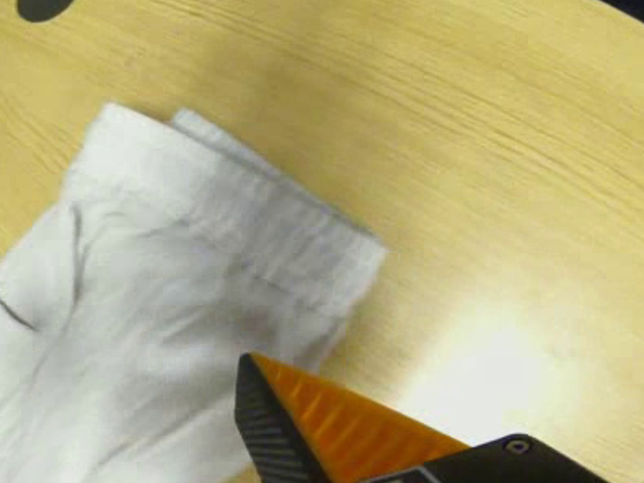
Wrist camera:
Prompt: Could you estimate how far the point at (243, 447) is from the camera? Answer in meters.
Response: It's 0.229 m away.

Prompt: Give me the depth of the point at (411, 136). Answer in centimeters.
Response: Roughly 26.5 cm.

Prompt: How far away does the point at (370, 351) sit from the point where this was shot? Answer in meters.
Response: About 0.246 m from the camera.

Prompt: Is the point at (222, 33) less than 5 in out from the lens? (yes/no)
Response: No

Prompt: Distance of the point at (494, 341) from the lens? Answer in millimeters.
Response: 242 mm, roughly.

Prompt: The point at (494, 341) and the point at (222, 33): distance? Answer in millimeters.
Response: Estimated: 242 mm.

